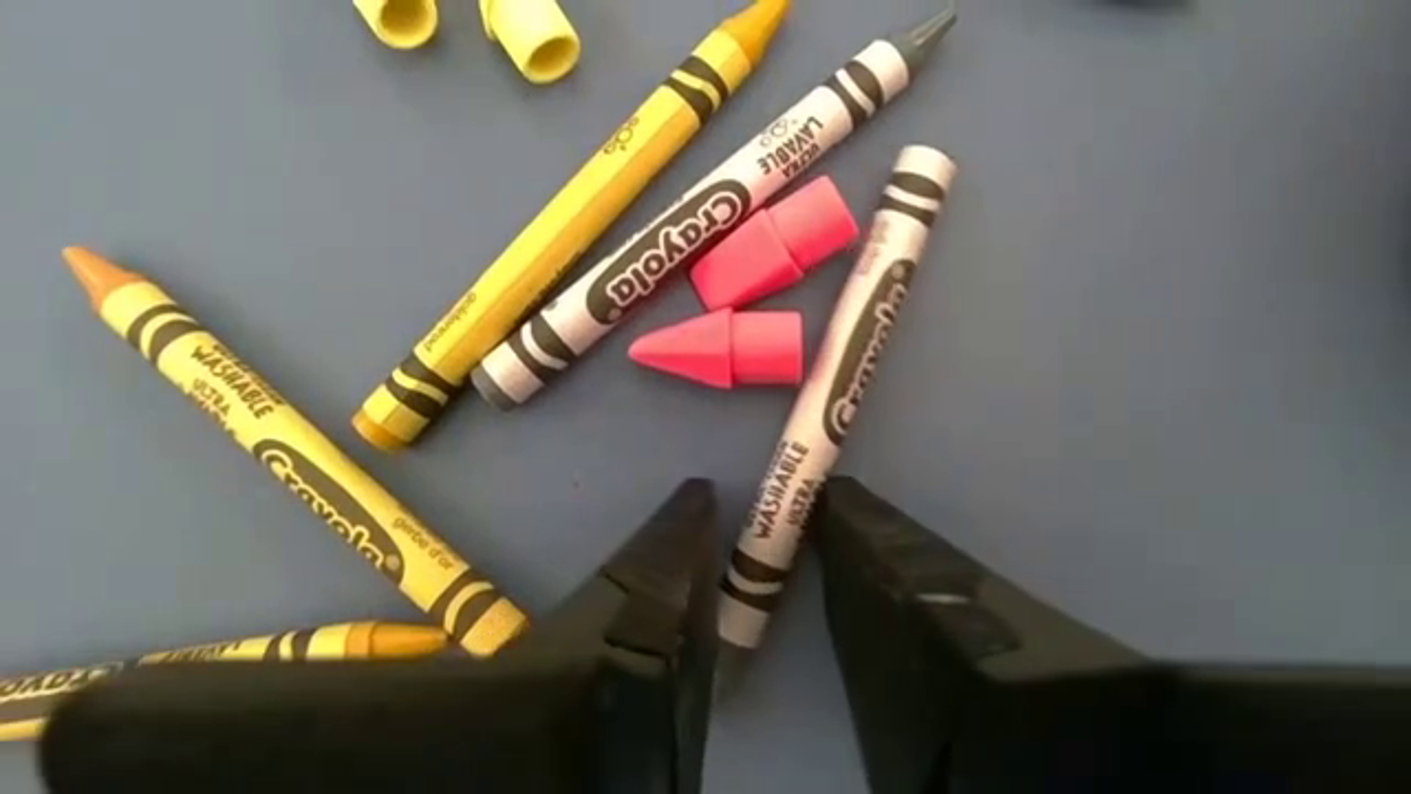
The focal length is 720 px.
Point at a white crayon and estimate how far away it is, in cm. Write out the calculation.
Position in the image: (913, 197)
Edges: (726, 647), (934, 148)
Apparent span = √((934 - 726)² + (647 - 148)²) = 541 px
Real span ≈ 7.9 cm
Distance from the camera = focal length · real span / apparent span = 720 · 7.9 / 541 = 10.5 cm
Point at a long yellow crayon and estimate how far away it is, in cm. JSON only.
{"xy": [345, 497], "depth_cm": 10.3}
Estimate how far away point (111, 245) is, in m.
0.112
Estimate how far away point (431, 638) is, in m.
0.105
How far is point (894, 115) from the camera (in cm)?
11.2
